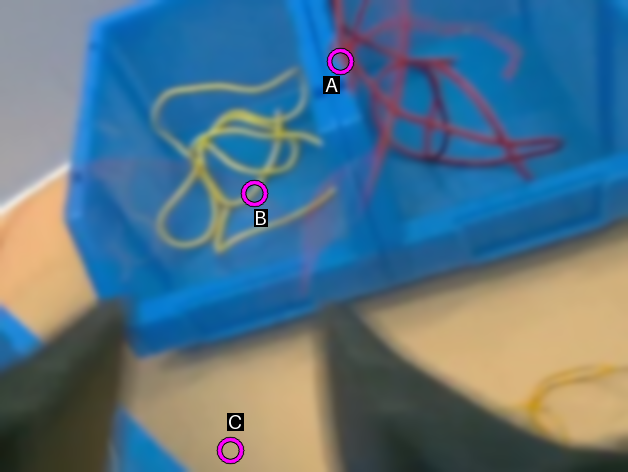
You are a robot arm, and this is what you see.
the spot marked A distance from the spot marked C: 21.4 cm
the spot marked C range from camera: 37.8 cm
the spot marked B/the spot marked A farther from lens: the spot marked B
